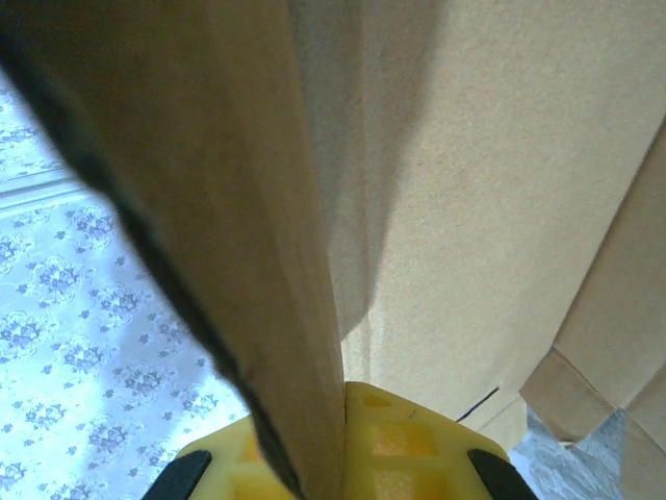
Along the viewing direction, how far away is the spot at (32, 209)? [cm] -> 55.5 cm.
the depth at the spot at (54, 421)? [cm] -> 55.0 cm.
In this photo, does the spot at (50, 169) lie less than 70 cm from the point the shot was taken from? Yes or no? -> Yes.
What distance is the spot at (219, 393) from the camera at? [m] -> 0.595 m.
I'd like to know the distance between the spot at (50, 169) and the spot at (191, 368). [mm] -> 330 mm.
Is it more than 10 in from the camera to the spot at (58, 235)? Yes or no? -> Yes.
